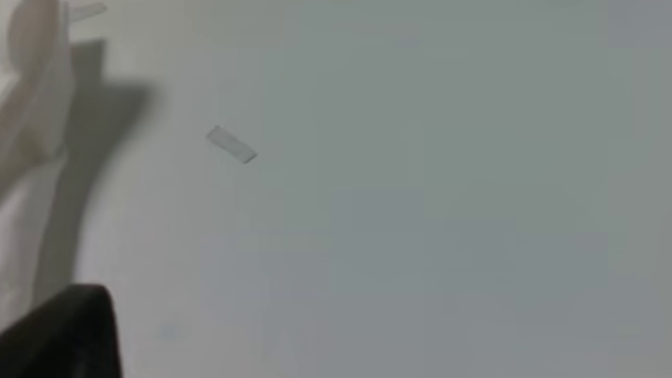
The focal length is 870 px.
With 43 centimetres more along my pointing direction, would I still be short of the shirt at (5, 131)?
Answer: no
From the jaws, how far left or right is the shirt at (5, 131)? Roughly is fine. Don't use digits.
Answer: left by twenty centimetres
